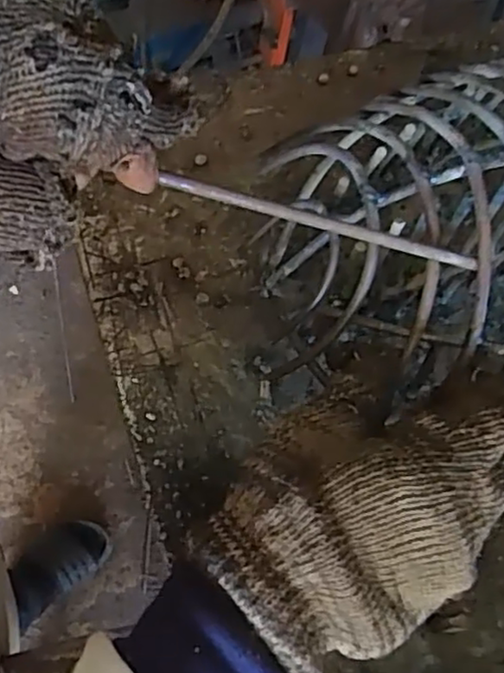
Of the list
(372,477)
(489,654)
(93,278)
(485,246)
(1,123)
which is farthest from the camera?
(93,278)

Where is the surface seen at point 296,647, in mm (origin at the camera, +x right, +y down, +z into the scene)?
(16, 113, 241)

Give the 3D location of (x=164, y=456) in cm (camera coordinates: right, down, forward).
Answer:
(-4.9, 6.7, 37.2)

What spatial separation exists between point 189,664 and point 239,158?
332 mm

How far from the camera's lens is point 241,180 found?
1.487 feet

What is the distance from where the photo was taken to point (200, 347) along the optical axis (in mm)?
404

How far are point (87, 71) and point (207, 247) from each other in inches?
9.66

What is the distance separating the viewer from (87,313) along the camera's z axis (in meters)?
1.410

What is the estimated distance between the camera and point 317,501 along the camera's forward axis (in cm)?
24.9

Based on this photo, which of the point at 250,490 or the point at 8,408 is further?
the point at 8,408

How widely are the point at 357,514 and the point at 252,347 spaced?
0.574ft

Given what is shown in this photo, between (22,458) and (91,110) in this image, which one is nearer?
(91,110)

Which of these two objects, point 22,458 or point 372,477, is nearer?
point 372,477

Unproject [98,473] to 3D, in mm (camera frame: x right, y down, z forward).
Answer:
(-294, 262, 1260)

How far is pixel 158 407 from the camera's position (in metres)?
0.384

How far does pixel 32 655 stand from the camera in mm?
309

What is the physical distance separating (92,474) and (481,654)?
100.1 cm

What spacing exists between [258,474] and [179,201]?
0.230m

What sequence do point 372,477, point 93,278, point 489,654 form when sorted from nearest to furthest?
point 372,477, point 489,654, point 93,278

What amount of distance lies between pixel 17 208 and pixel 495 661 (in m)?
0.327

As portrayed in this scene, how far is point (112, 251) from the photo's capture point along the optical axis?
42.1 cm

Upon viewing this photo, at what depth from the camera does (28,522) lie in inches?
47.09

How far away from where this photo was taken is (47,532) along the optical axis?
118.7cm
